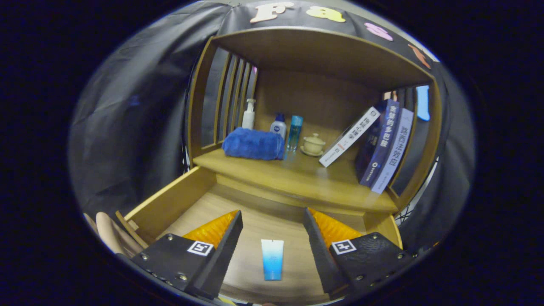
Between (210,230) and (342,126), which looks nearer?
(210,230)

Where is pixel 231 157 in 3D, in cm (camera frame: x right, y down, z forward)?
(-11.6, -0.3, 36.1)

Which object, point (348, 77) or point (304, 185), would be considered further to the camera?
point (348, 77)

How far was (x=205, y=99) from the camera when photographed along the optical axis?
0.55m

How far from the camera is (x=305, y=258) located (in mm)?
218

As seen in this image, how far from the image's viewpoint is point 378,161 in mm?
283

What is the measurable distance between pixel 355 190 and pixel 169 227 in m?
0.47

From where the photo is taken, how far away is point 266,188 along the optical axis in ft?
0.89

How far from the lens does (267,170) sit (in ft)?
1.09

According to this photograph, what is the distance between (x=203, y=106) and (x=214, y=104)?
5.7cm

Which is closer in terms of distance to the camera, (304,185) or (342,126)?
(304,185)

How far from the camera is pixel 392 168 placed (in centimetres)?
24.9

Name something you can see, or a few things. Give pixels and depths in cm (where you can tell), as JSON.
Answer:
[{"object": "single blue-and-white tube", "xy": [272, 259]}, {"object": "wooden drawer", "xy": [170, 204], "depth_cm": 22.9}, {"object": "saucer", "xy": [312, 153], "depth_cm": 46.4}, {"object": "blue cap", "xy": [280, 117], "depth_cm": 49.6}]

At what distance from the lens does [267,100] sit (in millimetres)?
532

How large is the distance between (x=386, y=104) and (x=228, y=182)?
0.51 meters

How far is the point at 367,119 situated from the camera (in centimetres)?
30.5

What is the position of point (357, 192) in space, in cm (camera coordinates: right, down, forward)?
(19.8, 9.4, 28.4)
